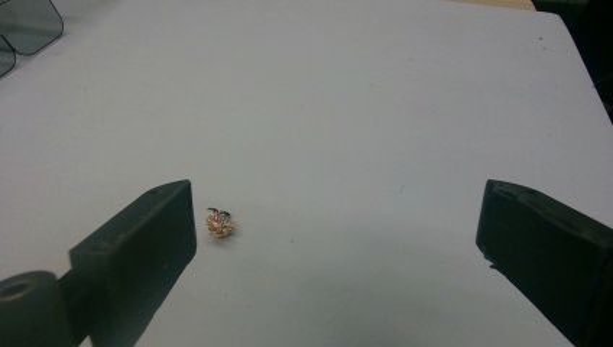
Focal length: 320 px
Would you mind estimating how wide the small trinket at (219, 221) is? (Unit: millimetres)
13 mm.
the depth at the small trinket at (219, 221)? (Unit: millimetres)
169 mm.
